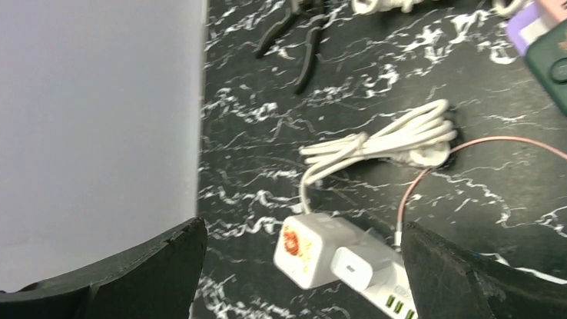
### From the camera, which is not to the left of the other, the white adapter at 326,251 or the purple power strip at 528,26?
the purple power strip

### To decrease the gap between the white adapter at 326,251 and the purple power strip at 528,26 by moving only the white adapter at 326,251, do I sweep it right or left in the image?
right

